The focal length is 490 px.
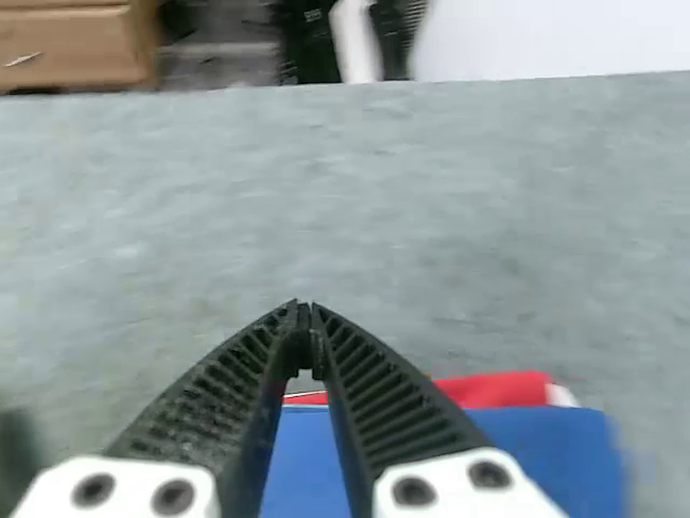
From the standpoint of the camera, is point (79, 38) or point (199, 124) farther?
point (79, 38)

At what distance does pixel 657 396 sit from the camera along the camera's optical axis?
0.912ft

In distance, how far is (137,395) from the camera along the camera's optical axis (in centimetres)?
25.2

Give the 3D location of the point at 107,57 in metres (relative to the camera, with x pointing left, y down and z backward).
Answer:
(0.444, -0.373, -0.944)

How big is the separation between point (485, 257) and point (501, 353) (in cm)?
5.8

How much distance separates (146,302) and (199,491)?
21.6 cm

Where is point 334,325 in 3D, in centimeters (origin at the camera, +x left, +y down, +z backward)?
(0.1, 1.9, -12.7)

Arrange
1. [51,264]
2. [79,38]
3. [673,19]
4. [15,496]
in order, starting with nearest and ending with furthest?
1. [15,496]
2. [51,264]
3. [673,19]
4. [79,38]

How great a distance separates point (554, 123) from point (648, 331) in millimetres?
148

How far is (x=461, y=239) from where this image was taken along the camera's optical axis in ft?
0.989

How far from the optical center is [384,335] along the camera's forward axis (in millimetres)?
275

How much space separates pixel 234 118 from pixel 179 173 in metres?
0.052

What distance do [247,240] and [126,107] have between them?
0.122 m

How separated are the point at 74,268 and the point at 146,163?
75 millimetres

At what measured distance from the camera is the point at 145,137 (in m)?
0.309

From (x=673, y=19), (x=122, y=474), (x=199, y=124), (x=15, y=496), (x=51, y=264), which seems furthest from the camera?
(x=673, y=19)

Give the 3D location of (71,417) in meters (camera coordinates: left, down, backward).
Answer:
(0.134, 0.083, -0.246)

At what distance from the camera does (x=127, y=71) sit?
0.971 m

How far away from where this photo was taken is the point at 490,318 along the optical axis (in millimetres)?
284

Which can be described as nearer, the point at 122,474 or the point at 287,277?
the point at 122,474

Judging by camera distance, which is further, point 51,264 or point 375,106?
point 375,106

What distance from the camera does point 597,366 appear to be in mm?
281

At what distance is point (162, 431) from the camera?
0.087m
